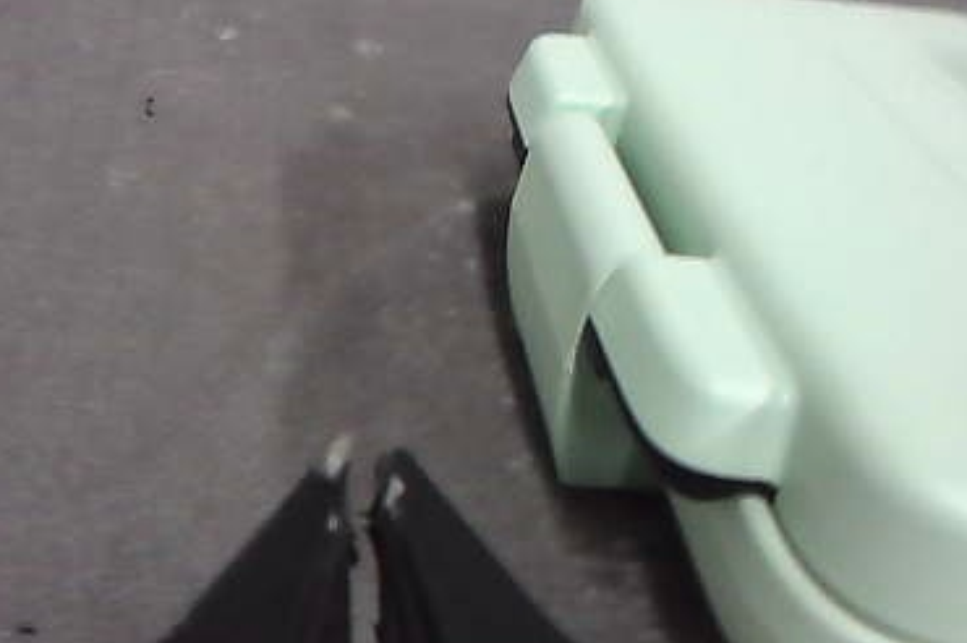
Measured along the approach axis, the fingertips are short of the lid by 14.5 cm.
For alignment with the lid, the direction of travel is right.
